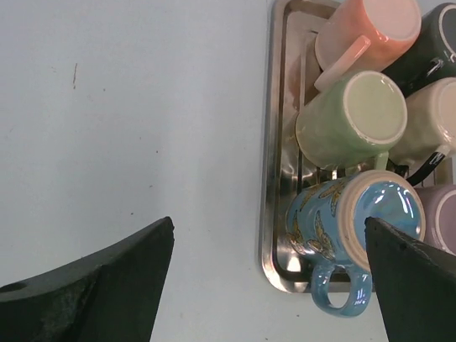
Relative to the gripper, the mug at x=375, y=24 is on the right.
Ignoring sideways offset, the handle at x=340, y=66 is ahead of the fingertips along the gripper's axis by 23 cm.
Only counting the approach direction, the tray at x=301, y=12 is forward of the fingertip plane by 33 cm.
